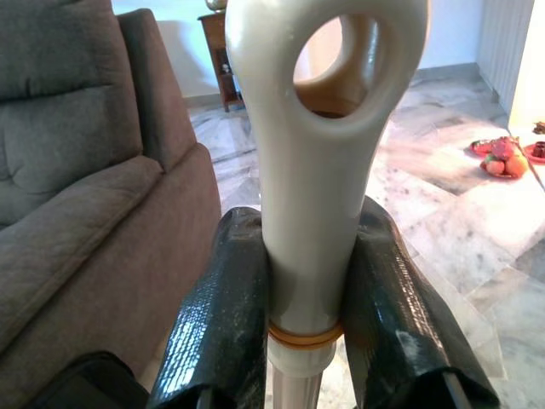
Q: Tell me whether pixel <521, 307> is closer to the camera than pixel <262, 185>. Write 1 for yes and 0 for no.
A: 0
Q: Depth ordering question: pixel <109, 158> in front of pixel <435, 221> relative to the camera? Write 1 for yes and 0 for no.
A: 1
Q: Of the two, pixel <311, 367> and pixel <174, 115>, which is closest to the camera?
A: pixel <311, 367>
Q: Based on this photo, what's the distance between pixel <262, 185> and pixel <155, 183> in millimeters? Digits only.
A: 849
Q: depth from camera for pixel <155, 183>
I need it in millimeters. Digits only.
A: 865
